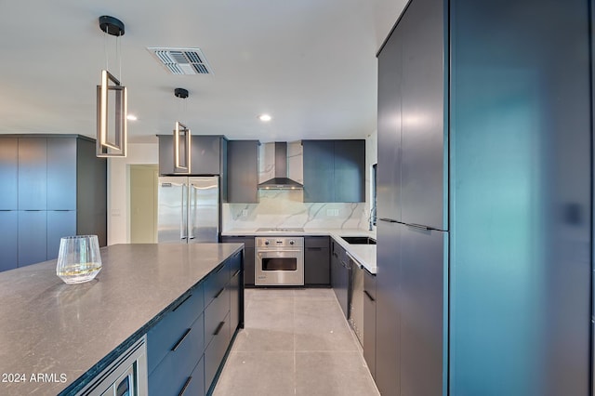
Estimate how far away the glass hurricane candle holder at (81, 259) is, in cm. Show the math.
Opposite edges: (78, 235), (78, 284)
Actual size: about 24.3 cm
Apparent size = 284 - 235 = 49 px
Focal length: about 270 px
Depth = focal length * actual size / apparent size = 270 * 24.3 / 49 = 133.9 cm
